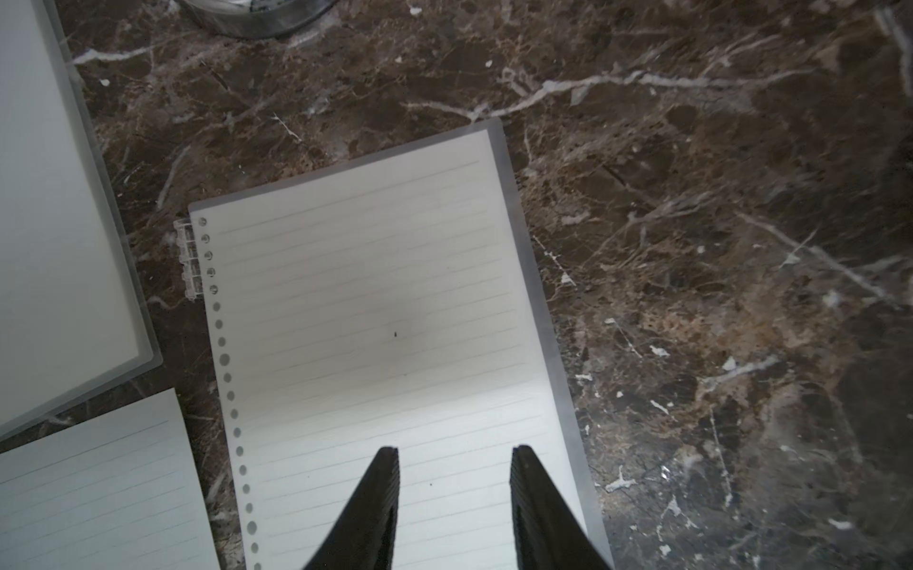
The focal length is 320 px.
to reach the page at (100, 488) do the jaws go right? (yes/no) No
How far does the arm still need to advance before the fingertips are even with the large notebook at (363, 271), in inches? 4.1 inches
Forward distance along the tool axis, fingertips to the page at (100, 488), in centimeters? 5.1 centimeters
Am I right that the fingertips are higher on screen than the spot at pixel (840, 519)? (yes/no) Yes
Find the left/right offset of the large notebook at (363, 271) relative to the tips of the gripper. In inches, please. Left 2.0 inches
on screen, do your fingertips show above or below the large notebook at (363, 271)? Below
